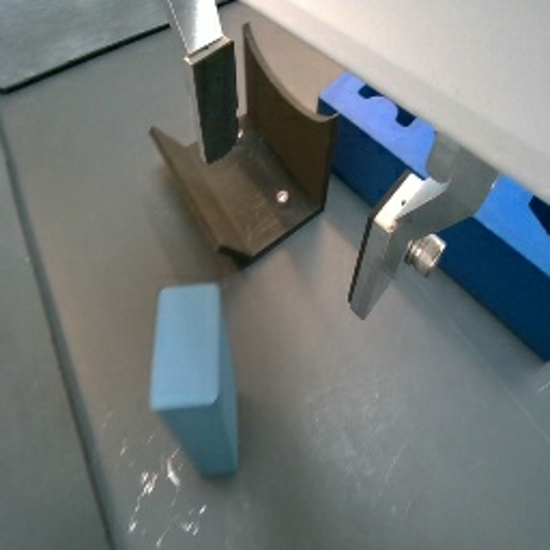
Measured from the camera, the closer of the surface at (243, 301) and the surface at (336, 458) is the surface at (336, 458).
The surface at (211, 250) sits 0.282 meters from the camera.
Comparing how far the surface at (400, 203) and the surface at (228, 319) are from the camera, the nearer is the surface at (400, 203).
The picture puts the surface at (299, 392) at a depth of 0.230 meters.
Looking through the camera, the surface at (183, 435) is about 0.147 meters away.
